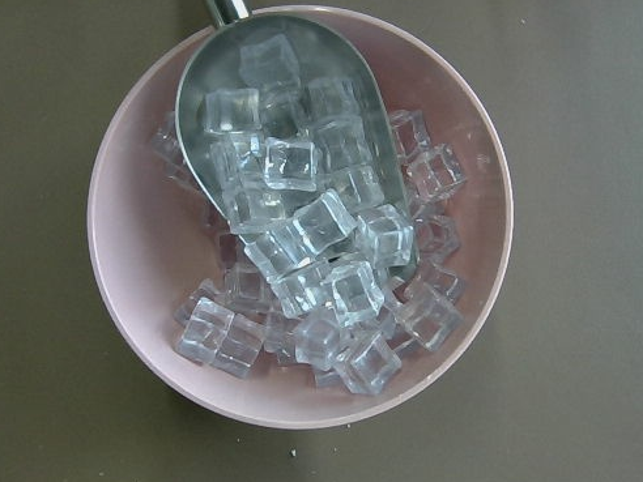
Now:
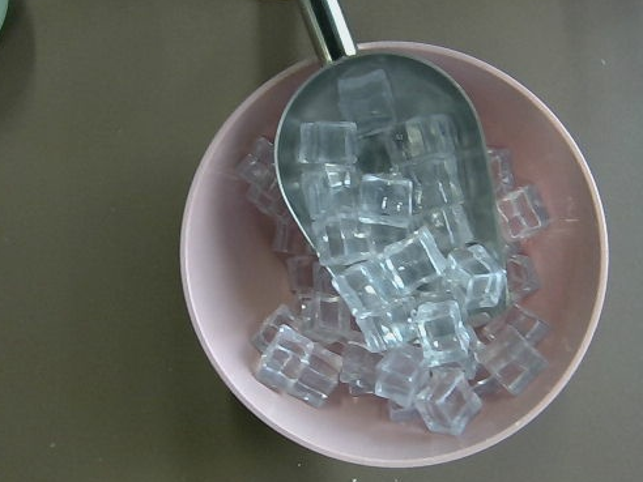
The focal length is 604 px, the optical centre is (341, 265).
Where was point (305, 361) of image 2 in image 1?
[224, 331]
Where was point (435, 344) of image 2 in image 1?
[351, 305]
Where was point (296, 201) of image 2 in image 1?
[204, 172]
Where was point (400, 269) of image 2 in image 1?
[309, 233]
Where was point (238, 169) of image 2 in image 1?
[150, 144]
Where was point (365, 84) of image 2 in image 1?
[266, 50]
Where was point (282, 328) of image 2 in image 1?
[201, 300]
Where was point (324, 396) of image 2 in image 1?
[248, 366]
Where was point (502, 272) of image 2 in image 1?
[409, 228]
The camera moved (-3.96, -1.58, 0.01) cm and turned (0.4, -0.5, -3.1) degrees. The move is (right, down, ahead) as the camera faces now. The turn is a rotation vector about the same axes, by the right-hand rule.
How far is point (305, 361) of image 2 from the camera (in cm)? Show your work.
Match in image 1: (224, 331)
Lens distortion: small
Without the rotation = (224, 331) rotated by (-0.4, 0.5, 3.1) degrees = (226, 329)
Parallax in x = 226 − 305 = -79 px
Pixels from centre = 226 − 341 = -115 px
Depth = (focal length × move right − pixels from centre × move ahead) / parallax = (604 × (-3.96) − (-115) × 0.01) / (-79) = (-2391.84 − (-1.15)) / (-79) = -2390.69 / (-79) = 30.3 cm
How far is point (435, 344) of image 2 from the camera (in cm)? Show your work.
Match in image 1: (351, 305)
Lens distortion: small
Without the rotation = (351, 305) rotated by (-0.4, 0.5, 3.1) degrees = (354, 310)
Parallax in x = 354 − 435 = -81 px
Pixels from centre = 354 − 341 = 13 px
Depth = (focal length × move right − pixels from centre × move ahead) / parallax = (604 × (-3.96) − 13 × 0.01) / (-81) = (-2391.84 − 0.13) / (-81) = -2391.97 / (-81) = 29.5 cm
